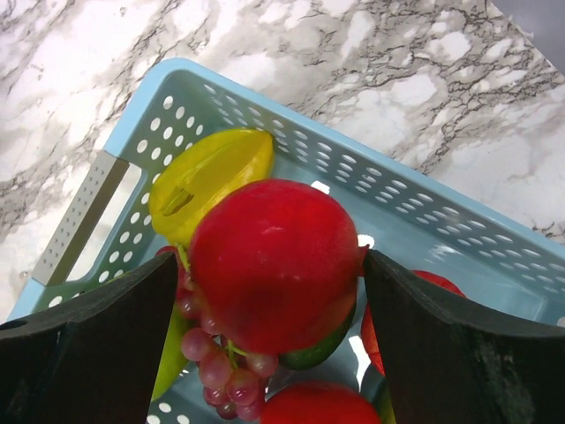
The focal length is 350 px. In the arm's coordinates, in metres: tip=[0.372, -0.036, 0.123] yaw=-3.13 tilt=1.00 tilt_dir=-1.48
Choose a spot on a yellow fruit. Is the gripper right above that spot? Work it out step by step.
Yellow fruit: pixel (207, 172)
Going straight down, the gripper lands at: (270, 259)
Gap right in the image: about -0.044 m
Gap up in the image: about 0.052 m
Image right, in the arm's axes = (cos(yaw), sin(yaw)) = (cos(-3.13), sin(-3.13)) = (-1.000, -0.012)
Image up, in the arm's axes = (-sin(yaw), cos(yaw)) = (0.012, -1.000)
Move = gap right * image right + gap up * image up = -0.044 * (-1.000, -0.012) + 0.052 * (0.012, -1.000) = (0.045, -0.051) m
Target = tip + move = (0.372, -0.036) + (0.045, -0.051) = (0.417, -0.087) m
Distance to move = sqrt(0.045^2 + (-0.051)^2) = 0.068 m
Lined up (within 0.02 m)? 0.068 >= 0.02, so no
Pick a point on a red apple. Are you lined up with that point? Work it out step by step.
Red apple: pixel (264, 238)
Going straight down, the gripper lands at: (270, 259)
Gap right in the image: about 0.002 m
Gap up in the image: about 0.007 m
Image right, in the arm's axes = (cos(yaw), sin(yaw)) = (cos(-3.13), sin(-3.13)) = (-1.000, -0.012)
Image up, in the arm's axes = (-sin(yaw), cos(yaw)) = (0.012, -1.000)
Move = gap right * image right + gap up * image up = 0.002 * (-1.000, -0.012) + 0.007 * (0.012, -1.000) = (-0.002, -0.007) m
Target = tip + move = (0.372, -0.036) + (-0.002, -0.007) = (0.370, -0.043) m
Distance to move = sqrt((-0.002)^2 + (-0.007)^2) = 0.007 m
Lined up (within 0.02 m)? 0.007 < 0.02, so yes
